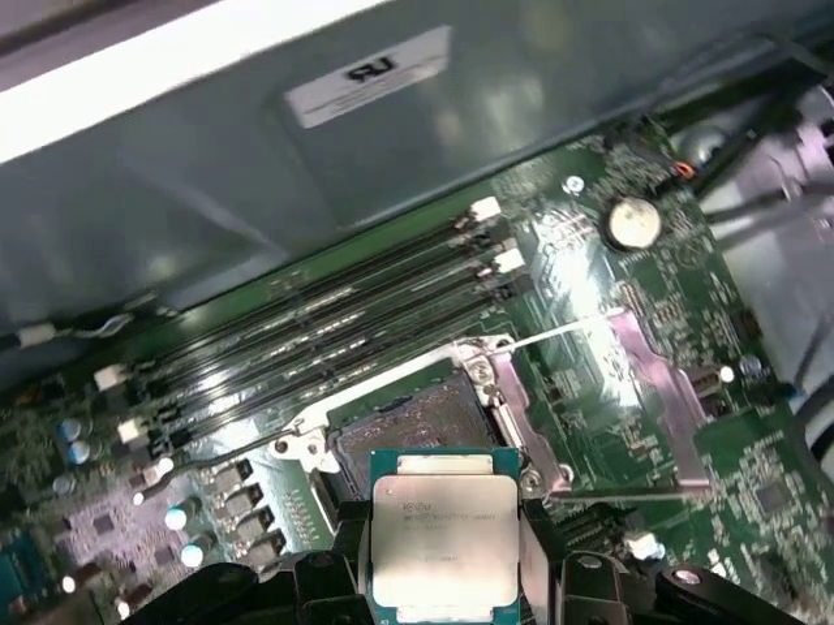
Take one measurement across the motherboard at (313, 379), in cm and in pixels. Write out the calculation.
True size ≈ 29.1 cm
Endpoints: (37, 381), (776, 378)
Apparent size = √((776 − 37)² + (381 − 378)²) = 739 px
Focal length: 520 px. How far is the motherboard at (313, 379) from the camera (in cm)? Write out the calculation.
Depth = focal length × true size ÷ apparent size = 520 × 29.1 ÷ 739 = 20.5 cm
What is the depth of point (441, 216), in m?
0.201
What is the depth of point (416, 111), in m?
0.117
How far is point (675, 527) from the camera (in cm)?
20.3
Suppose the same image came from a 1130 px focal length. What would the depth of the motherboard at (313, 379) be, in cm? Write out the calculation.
Depth = focal length × true size ÷ apparent size = 1130 × 29.1 ÷ 739 = 44.5 cm
